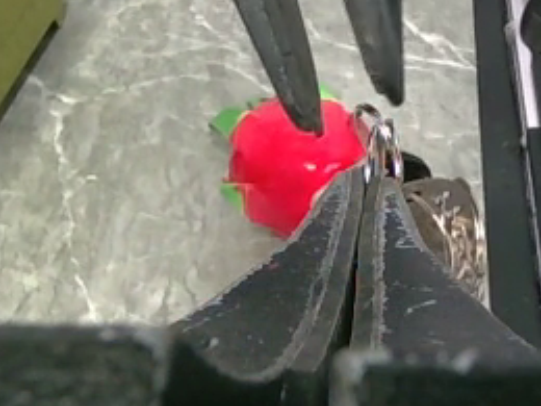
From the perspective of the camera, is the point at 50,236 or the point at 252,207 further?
the point at 50,236

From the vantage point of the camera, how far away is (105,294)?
0.546 m

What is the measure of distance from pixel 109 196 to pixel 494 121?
282 millimetres

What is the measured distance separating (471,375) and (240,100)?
2.018 feet

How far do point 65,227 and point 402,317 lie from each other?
52.4 cm

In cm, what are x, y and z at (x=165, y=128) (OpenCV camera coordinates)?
(-7.8, -5.8, 63.3)

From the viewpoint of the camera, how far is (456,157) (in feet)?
1.871

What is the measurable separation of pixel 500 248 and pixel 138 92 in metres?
0.313

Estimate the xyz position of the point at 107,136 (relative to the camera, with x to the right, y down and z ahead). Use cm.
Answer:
(-12.1, -5.2, 63.7)

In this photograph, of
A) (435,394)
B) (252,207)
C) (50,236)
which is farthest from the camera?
(50,236)

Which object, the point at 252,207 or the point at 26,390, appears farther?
the point at 252,207

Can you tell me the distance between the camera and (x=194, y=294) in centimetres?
53.5

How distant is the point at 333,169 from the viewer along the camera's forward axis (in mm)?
468

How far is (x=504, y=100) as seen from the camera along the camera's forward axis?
0.602m

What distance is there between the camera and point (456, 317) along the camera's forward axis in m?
0.084

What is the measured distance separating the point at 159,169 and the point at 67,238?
0.254 feet

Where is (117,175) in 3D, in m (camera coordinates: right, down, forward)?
(-0.107, -0.021, 0.611)

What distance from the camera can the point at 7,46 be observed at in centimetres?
64.9

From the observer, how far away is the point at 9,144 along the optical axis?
64.6cm

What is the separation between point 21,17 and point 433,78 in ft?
1.074

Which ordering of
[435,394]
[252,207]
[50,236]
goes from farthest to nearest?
[50,236]
[252,207]
[435,394]

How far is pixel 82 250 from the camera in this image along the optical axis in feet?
1.873

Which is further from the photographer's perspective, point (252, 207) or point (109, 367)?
point (252, 207)
